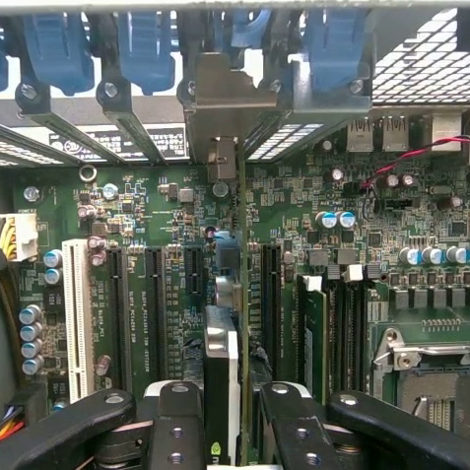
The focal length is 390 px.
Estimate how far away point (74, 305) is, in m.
0.199
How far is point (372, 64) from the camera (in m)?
0.096
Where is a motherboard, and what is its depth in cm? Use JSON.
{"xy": [155, 215], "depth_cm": 20.7}
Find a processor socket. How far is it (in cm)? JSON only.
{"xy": [440, 381], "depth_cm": 21.3}
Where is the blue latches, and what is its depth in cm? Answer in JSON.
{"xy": [55, 46], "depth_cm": 8.1}
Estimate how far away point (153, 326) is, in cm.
21.0
